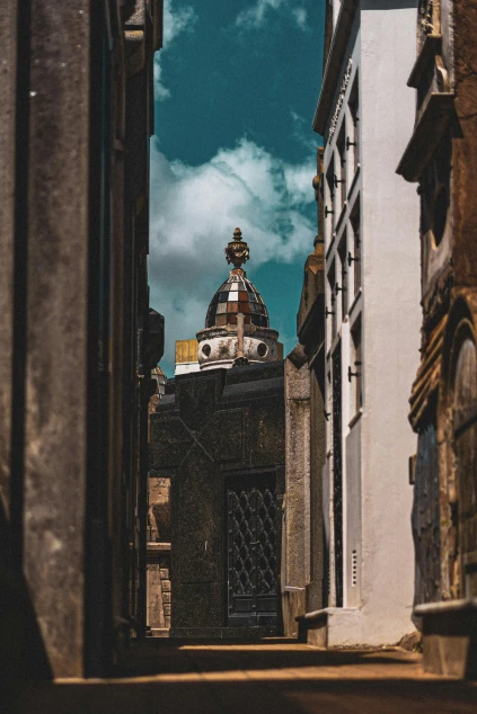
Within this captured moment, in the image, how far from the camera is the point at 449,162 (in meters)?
12.0

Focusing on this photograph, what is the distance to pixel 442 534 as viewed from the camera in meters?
11.3

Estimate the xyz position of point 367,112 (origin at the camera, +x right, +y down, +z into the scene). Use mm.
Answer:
(1541, -2940, 16215)

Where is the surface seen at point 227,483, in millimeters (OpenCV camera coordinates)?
(-218, 2453, 26061)

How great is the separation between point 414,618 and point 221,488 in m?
12.4

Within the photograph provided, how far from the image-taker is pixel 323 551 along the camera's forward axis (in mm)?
20638

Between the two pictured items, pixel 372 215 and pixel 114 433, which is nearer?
pixel 114 433

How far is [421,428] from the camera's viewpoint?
42.5 ft

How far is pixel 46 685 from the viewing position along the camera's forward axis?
5.59 m

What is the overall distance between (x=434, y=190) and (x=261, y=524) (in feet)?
43.7

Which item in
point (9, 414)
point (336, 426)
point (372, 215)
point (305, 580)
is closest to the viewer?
point (9, 414)

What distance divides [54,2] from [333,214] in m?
13.3

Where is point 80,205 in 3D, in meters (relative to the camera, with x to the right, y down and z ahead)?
(-0.74, -0.71, 6.35)

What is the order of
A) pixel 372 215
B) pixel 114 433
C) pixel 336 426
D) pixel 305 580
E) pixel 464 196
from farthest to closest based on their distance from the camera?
1. pixel 305 580
2. pixel 336 426
3. pixel 372 215
4. pixel 464 196
5. pixel 114 433

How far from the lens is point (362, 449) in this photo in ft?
50.0

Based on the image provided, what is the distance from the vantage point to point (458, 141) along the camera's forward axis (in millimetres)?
11837

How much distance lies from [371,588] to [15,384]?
30.4 ft

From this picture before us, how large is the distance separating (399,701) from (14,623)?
1756 millimetres

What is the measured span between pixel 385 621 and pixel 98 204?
8995mm

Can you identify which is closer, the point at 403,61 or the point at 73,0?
the point at 73,0

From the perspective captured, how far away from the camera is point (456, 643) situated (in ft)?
21.5

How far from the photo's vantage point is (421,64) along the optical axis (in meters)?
13.0

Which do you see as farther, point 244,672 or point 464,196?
point 464,196
